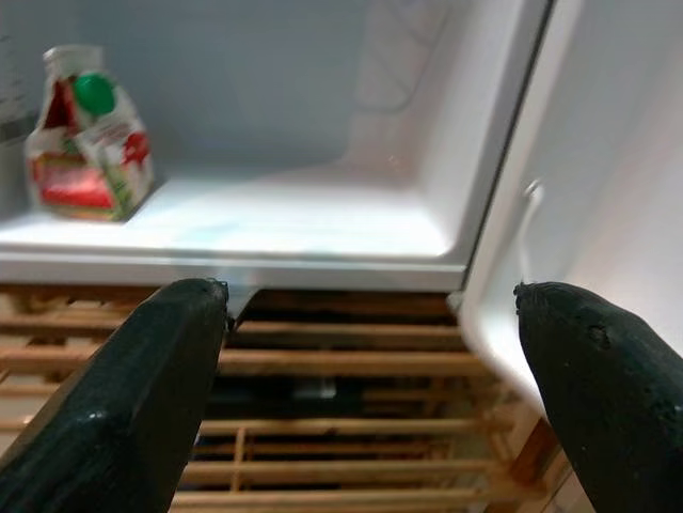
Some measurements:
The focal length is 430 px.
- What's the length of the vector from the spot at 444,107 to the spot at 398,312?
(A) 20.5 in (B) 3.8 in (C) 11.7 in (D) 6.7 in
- (D)
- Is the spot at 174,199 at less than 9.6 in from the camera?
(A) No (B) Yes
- (A)
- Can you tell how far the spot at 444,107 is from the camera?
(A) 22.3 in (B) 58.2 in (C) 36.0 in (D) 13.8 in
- (D)
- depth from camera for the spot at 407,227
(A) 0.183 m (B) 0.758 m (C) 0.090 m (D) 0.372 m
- (D)
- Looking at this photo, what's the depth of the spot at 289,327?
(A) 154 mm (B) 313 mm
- (B)
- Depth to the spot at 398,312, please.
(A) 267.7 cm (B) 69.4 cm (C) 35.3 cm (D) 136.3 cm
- (C)
